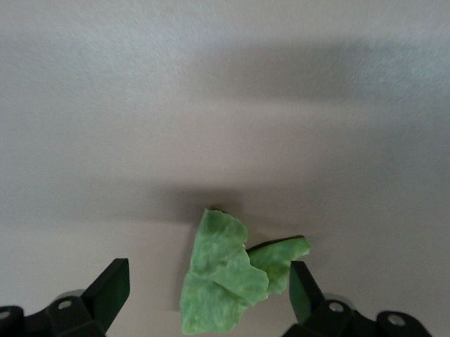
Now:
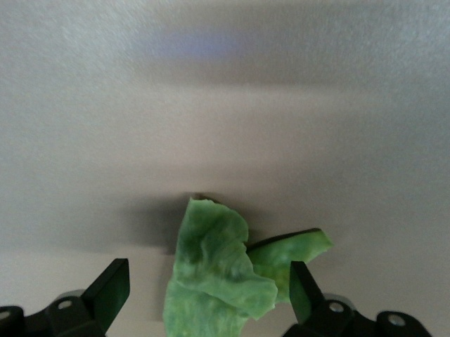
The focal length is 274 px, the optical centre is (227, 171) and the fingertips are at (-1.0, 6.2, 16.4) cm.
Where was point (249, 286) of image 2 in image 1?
[247, 277]
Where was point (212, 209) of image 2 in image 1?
[221, 217]
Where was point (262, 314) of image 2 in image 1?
[257, 300]
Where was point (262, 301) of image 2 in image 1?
[257, 289]
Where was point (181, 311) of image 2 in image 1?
[194, 298]
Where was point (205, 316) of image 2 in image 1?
[213, 302]
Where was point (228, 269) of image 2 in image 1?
[231, 262]
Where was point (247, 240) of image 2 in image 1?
[246, 241]
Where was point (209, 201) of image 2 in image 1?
[219, 211]
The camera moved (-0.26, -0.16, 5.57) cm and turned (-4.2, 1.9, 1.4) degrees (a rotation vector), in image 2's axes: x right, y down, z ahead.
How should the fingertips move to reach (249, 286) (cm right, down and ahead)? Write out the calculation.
Match in image 1: (247, 277)
Lens distortion: small
Without the rotation = (247, 277) rotated by (4.2, -1.9, -1.4) degrees = (240, 254)
Disparity in y = 254 - 286 = -32 px
Pixels from centre = 254 - 171 = 83 px
Depth = (focal length * move down - pixels from centre * move ahead) / disparity = (274 * (-0.16) - 83 * 5.57) / (-32) = (-43.84 - 462.31) / (-32) = -506.15 / (-32) = 15.8 cm
Right of the camera = (x - centre x) * depth / focal length = (249 - 227) * 15.8 / 274 = 1.3 cm
Down from the camera = (y - centre y) * depth / focal length = (286 - 171) * 15.8 / 274 = 6.6 cm
From the fingertips = (right, down, depth) - fingertips = (1.3, 6.6, 15.8) - (-1.0, 6.2, 16.4) = (2.3, 0.4, -0.6) cm
Between the fingers? maybe
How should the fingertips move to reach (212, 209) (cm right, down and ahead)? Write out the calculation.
Match in image 1: (221, 217)
Lens distortion: small
Without the rotation = (221, 217) rotated by (4.2, -1.9, -1.4) degrees = (213, 197)
Disparity in y = 197 - 209 = -12 px
Pixels from centre = 197 - 171 = 26 px
Depth = (focal length * move down - pixels from centre * move ahead) / disparity = (274 * (-0.16) - 26 * 5.57) / (-12) = (-43.84 - 144.82) / (-12) = -188.66 / (-12) = 15.7 cm
Right of the camera = (x - centre x) * depth / focal length = (212 - 227) * 15.7 / 274 = -0.9 cm
Down from the camera = (y - centre y) * depth / focal length = (209 - 171) * 15.7 / 274 = 2.2 cm
From the fingertips = (right, down, depth) - fingertips = (-0.9, 2.2, 15.7) - (-1.0, 6.2, 16.4) = (0.1, -4.0, -0.7) cm
Between the fingers? no
